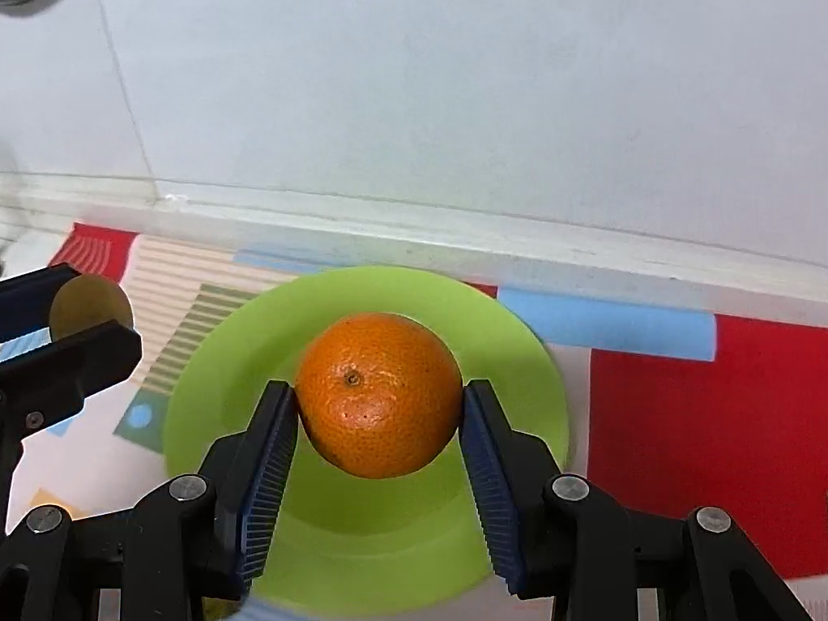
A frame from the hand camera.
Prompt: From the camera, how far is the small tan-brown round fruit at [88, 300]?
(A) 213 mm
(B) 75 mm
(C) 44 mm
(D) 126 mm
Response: D

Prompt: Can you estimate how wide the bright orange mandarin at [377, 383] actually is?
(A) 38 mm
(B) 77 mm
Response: A

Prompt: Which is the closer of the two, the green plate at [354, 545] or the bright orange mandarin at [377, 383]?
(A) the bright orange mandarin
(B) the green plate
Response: A

